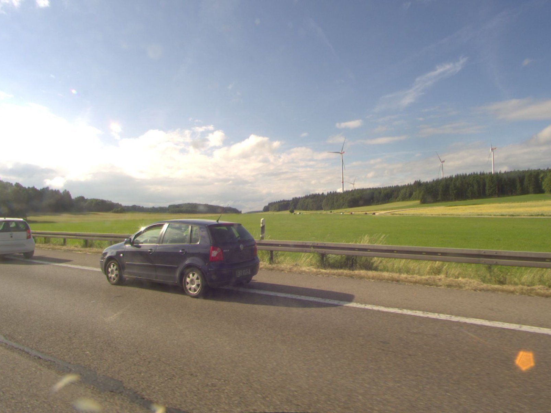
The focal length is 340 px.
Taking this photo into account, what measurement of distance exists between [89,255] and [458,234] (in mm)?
47514

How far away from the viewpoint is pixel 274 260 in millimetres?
10230

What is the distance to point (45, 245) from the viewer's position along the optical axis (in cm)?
1678

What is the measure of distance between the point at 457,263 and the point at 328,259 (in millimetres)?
3262

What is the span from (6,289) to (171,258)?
364 cm

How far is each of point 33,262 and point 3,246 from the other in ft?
4.55

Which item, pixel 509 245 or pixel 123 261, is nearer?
pixel 123 261

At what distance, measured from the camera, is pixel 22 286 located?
7.36 metres

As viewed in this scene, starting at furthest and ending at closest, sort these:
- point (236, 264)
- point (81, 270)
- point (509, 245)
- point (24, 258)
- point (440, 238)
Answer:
point (440, 238) > point (509, 245) > point (24, 258) > point (81, 270) > point (236, 264)

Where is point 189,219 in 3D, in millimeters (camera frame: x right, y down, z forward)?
(-1764, 260, 7003)

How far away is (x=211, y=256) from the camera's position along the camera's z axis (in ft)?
20.0

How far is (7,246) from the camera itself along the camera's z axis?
39.0 feet

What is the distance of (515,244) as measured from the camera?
1298 inches

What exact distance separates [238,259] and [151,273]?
1882 millimetres

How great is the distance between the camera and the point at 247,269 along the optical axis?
652 cm

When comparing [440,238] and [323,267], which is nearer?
[323,267]

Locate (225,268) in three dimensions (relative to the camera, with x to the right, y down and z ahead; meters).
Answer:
(-0.91, 1.08, 6.12)

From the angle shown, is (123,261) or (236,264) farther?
(123,261)

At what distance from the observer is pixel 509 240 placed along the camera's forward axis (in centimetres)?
3654

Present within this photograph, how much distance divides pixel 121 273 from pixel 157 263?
1.30 metres

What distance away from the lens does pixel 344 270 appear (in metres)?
9.01

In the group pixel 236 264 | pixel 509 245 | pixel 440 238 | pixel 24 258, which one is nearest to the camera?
pixel 236 264

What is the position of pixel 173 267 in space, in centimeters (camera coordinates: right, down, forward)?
(-198, 115, 661)
